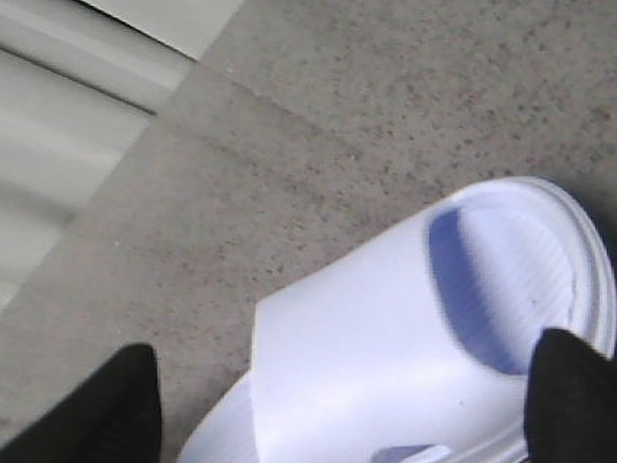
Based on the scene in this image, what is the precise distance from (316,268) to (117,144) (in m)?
0.42

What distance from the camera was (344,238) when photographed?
0.36m

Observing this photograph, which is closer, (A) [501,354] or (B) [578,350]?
(B) [578,350]

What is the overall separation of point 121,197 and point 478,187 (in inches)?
19.88

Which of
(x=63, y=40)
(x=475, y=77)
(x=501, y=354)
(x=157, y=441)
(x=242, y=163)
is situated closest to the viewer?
(x=157, y=441)

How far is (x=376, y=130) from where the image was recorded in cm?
37.4

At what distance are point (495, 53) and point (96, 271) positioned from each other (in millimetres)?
475

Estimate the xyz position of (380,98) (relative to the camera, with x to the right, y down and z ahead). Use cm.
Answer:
(3.9, -7.2, 38.1)

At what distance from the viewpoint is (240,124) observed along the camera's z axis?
0.53 meters

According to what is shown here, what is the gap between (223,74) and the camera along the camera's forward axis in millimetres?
592

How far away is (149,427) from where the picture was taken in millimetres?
107

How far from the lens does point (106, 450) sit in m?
0.09

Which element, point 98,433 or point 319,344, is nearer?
point 98,433

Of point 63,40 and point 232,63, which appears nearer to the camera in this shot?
point 232,63

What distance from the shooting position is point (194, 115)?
2.023 feet

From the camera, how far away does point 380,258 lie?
0.26m

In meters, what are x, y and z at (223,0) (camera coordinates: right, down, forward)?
(-0.074, -0.202, 0.620)

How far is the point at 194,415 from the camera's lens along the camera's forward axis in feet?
1.40

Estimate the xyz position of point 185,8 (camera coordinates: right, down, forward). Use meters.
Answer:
(-0.107, -0.195, 0.621)

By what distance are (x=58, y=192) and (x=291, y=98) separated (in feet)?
1.35

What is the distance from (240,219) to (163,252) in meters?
0.12

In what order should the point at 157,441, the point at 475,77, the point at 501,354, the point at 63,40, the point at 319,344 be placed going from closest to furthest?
the point at 157,441 → the point at 501,354 → the point at 319,344 → the point at 475,77 → the point at 63,40

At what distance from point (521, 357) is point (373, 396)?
0.161 ft
